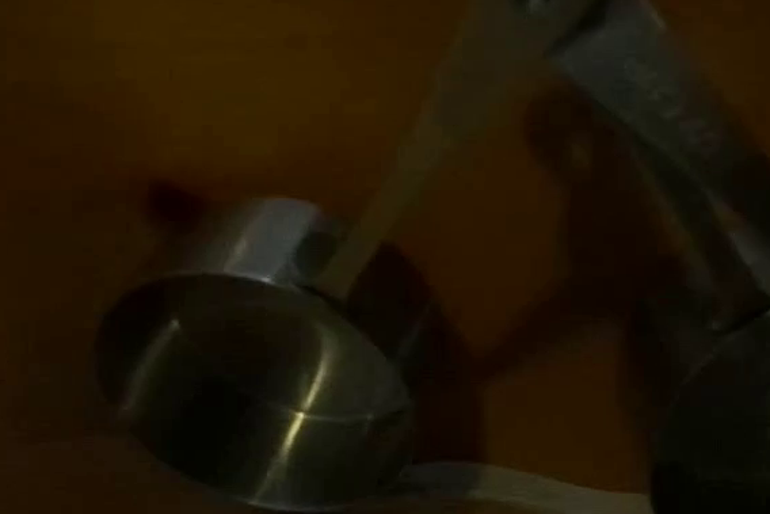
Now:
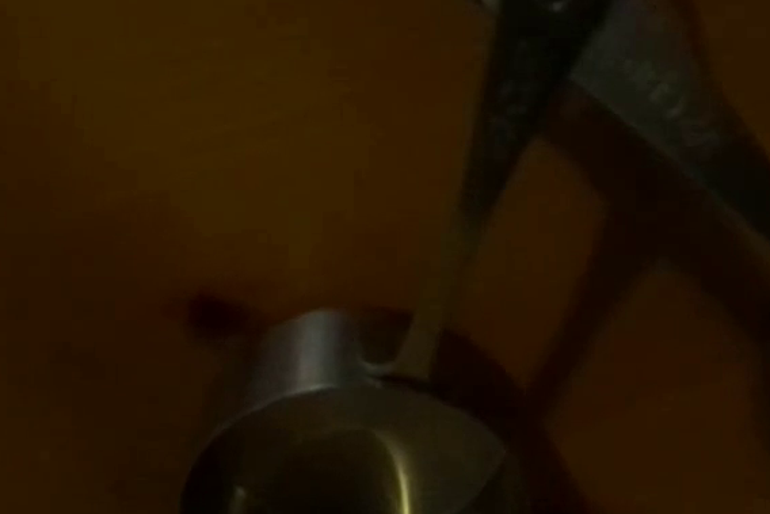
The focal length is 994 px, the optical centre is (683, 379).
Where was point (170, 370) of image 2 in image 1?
[115, 242]
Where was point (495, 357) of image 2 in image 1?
[419, 292]
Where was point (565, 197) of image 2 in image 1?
[512, 162]
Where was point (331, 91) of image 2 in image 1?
[321, 22]
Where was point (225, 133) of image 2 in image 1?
[216, 38]
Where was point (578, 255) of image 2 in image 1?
[513, 216]
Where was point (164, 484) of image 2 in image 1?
[85, 346]
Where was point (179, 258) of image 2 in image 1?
[147, 141]
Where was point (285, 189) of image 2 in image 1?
[259, 99]
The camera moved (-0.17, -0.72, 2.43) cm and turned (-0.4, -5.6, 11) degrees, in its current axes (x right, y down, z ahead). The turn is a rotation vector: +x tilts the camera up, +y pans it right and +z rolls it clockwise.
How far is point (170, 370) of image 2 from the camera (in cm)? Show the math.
In image 1: (115, 242)
Lens distortion: small
Corrected for the turn = (115, 242) rotated by (0.4, 5.6, -11) degrees = (221, 338)
Parallax in x = 221 − 170 = 51 px
Pixels from centre = 221 − 683 = -462 px
Depth = (focal length × move right − pixels from centre × move ahead) ÷ parallax = (994 × (-0.17) − (-462) × 2.43) ÷ 51 = (-168.98 − (-1122.66)) ÷ 51 = 953.68 ÷ 51 = 18.7 cm
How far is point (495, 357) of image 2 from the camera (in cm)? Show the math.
In image 1: (419, 292)
Lens distortion: small
Corrected for the turn = (419, 292) rotated by (0.4, 5.6, -11) degrees = (508, 329)
Parallax in y = 329 − 357 = -28 px
Pixels from centre = 329 − 379 = -50 px
Depth = (focal length × move down − pixels from centre × move ahead) ÷ parallax = (994 × (-0.72) − (-50) × 2.43) ÷ (-28) = (-715.68 − (-121.5)) ÷ (-28) = -594.18 ÷ (-28) = 21.2 cm
